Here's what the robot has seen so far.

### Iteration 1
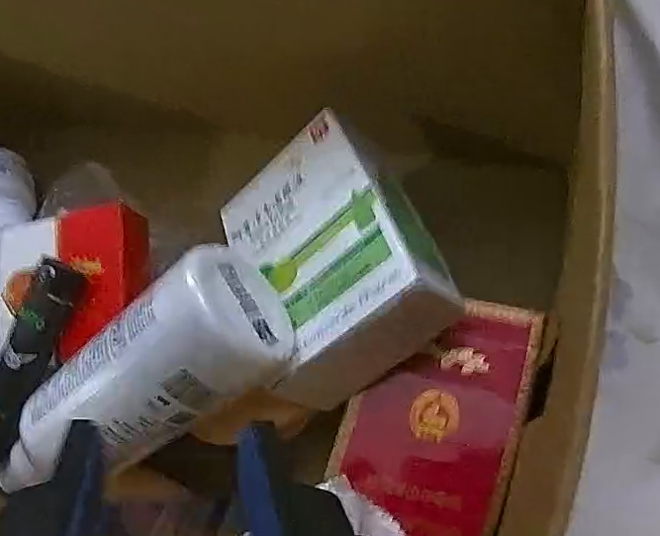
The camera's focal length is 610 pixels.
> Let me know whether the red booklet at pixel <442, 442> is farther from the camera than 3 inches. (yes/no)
Yes

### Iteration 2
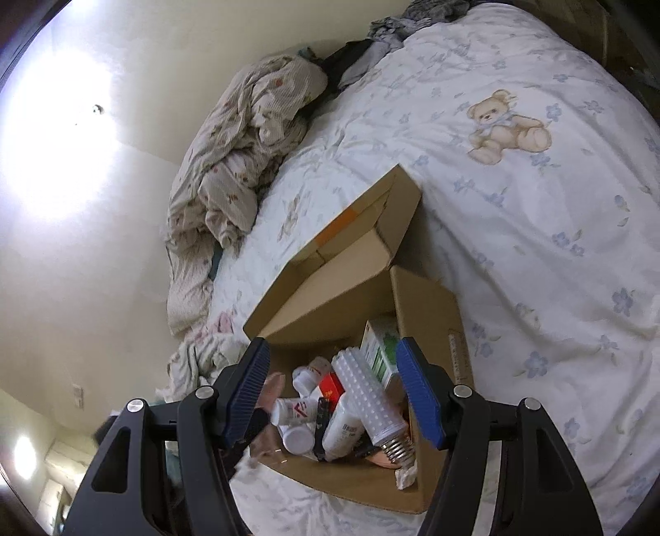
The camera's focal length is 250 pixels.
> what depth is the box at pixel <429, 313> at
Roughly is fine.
Around 7 inches
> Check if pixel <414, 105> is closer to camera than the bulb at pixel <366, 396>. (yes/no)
No
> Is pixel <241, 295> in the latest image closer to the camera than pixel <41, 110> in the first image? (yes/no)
No
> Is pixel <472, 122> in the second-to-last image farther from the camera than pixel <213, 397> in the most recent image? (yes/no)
Yes
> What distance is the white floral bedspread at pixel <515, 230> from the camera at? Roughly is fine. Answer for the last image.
Around 7 inches
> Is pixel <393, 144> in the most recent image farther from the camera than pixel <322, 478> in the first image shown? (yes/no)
Yes
